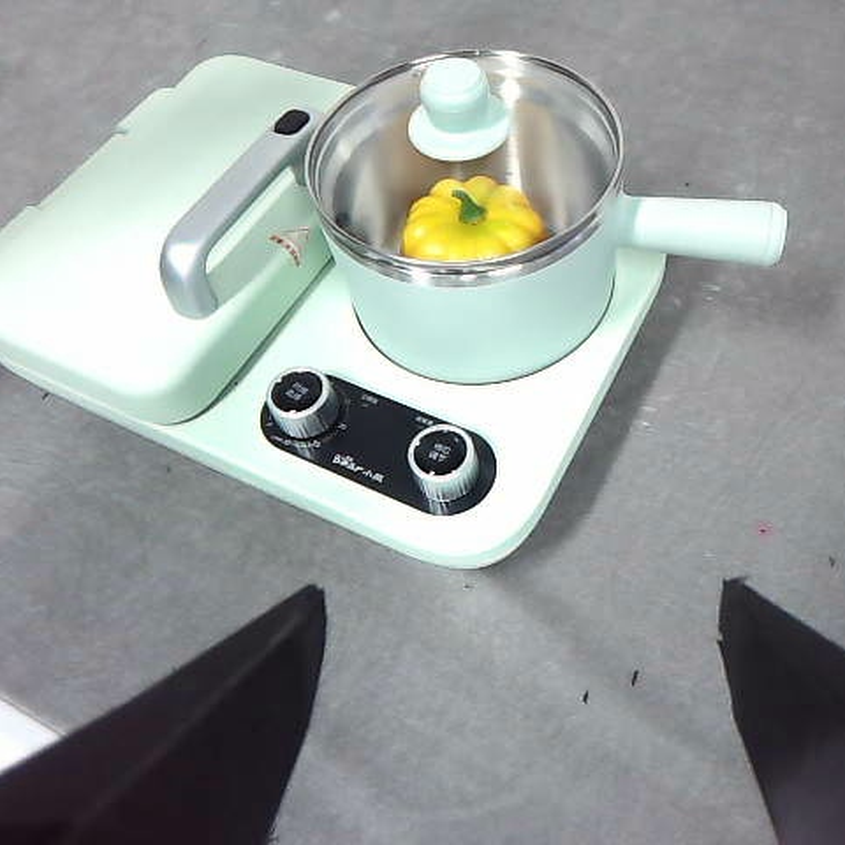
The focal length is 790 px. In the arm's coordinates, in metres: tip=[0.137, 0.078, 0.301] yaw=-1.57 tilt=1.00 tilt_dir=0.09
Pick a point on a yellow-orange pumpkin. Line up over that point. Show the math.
Yellow-orange pumpkin: at (470, 219)
Going straight down, the gripper lands: below the image
Gap right in the image: about -0.049 m
Gap up in the image: about 0.283 m
Image right, in the arm's axes = (cos(yaw), sin(yaw)) = (cos(-1.57), sin(-1.57)) = (0.001, -1.000)
Image up, in the arm's axes = (-sin(yaw), cos(yaw)) = (1.000, 0.001)
Move = gap right * image right + gap up * image up = -0.049 * (0.001, -1.000) + 0.283 * (1.000, 0.001) = (0.283, 0.049) m
New position = tip + move = (0.137, 0.078) + (0.283, 0.049) = (0.420, 0.127) m
Distance to move = sqrt(0.283^2 + 0.049^2) = 0.287 m
Lined up already (within 0.02 m)? 0.287 >= 0.02, so no
